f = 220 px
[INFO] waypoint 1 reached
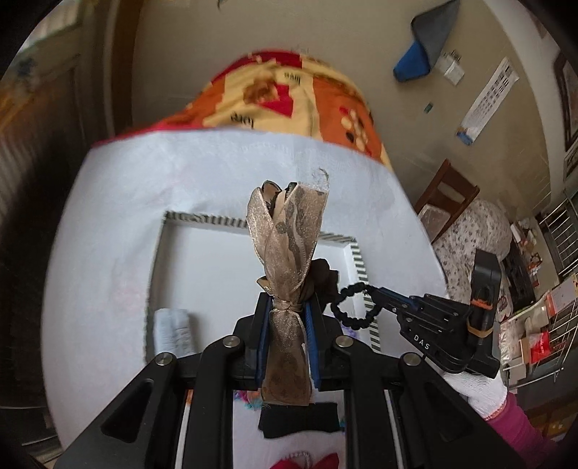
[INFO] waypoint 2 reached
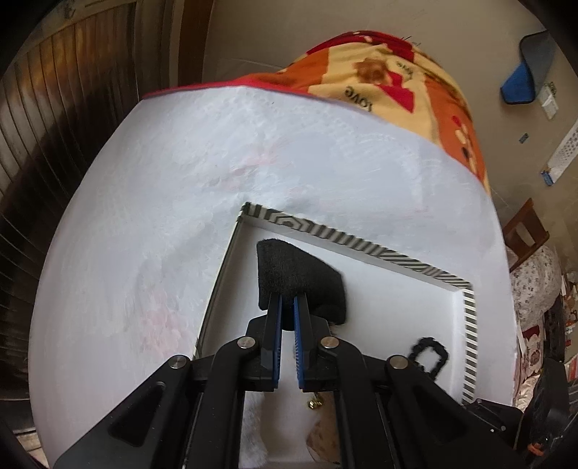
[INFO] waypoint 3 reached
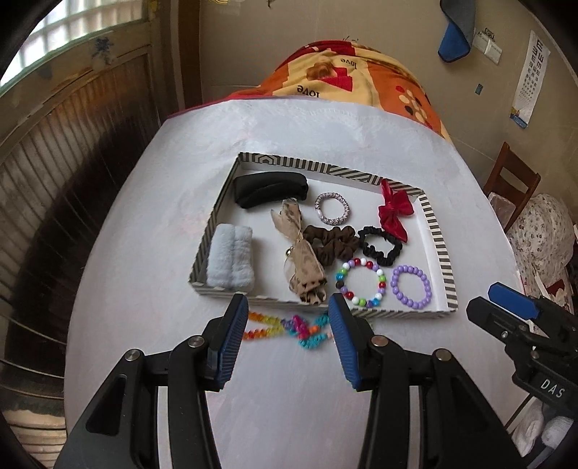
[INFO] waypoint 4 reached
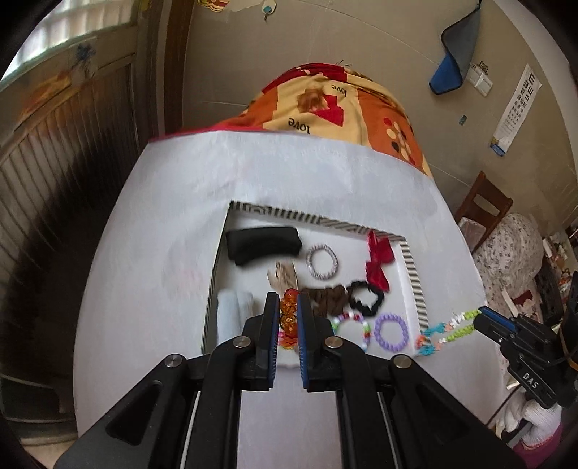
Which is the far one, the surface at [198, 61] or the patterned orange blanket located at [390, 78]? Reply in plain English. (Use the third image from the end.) Between the surface at [198, 61] and the patterned orange blanket located at [390, 78], the object deeper in the scene is the surface at [198, 61].
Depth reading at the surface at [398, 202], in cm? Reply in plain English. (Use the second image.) The depth at the surface at [398, 202] is 25.8 centimeters.
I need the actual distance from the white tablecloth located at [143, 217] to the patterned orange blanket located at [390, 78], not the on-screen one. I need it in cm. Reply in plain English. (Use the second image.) The real-world distance between the white tablecloth located at [143, 217] and the patterned orange blanket located at [390, 78] is approximately 47.3 centimeters.
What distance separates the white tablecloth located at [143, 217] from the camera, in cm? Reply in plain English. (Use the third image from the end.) From the lens, the white tablecloth located at [143, 217] is about 18.6 centimeters away.
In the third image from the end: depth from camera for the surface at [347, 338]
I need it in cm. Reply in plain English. The surface at [347, 338] sits 19.3 centimeters from the camera.
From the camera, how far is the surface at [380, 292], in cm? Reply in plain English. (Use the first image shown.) From the look of it, the surface at [380, 292] is 24.4 centimeters from the camera.
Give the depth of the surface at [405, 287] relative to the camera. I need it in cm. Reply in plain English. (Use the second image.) The surface at [405, 287] sits 24.1 centimeters from the camera.
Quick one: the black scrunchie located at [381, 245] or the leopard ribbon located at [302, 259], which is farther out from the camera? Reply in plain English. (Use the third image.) When the leopard ribbon located at [302, 259] and the black scrunchie located at [381, 245] are compared by camera distance, the farther is the black scrunchie.
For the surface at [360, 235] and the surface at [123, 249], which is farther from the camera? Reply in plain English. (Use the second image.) Measured from the camera, the farther of the surface at [360, 235] and the surface at [123, 249] is the surface at [360, 235].
